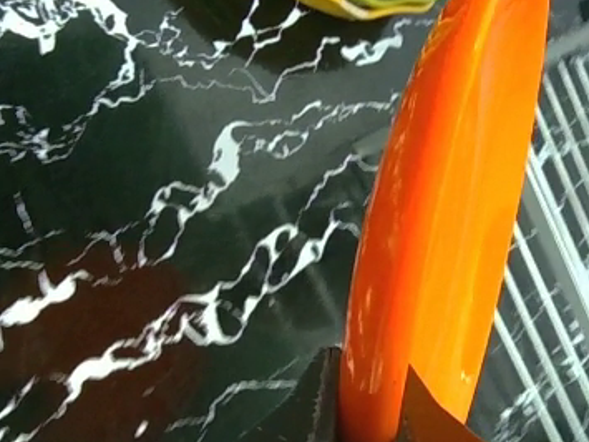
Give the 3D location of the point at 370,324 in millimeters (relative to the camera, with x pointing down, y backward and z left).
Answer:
(16, -100, -12)

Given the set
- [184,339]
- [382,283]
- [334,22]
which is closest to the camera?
[382,283]

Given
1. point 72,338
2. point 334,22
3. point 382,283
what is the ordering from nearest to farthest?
point 382,283 < point 72,338 < point 334,22

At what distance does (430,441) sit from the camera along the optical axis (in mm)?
87

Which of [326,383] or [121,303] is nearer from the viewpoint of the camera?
[326,383]

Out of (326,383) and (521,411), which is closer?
(326,383)

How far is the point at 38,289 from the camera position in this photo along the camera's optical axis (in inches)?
10.18

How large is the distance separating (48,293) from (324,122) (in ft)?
0.549

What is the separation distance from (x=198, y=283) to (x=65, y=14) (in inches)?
4.92

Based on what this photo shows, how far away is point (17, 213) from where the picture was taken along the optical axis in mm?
261

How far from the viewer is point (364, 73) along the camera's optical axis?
38.0 cm

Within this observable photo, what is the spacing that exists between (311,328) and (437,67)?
22.6 centimetres

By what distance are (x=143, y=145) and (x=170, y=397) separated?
0.359 ft

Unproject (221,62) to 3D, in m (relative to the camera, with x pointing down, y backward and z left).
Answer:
(-0.076, -0.329, 0.034)

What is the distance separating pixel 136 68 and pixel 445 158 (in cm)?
22.6

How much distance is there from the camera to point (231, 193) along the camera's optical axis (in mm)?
315

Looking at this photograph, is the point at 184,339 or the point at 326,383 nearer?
the point at 326,383

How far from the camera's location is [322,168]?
0.348 meters

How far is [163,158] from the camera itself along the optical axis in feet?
0.984

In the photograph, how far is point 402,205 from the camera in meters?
0.102

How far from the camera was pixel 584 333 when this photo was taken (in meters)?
0.299

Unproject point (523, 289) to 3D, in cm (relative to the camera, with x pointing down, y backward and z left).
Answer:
(4.6, -41.9, -15.3)

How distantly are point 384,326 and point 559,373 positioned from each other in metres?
0.374
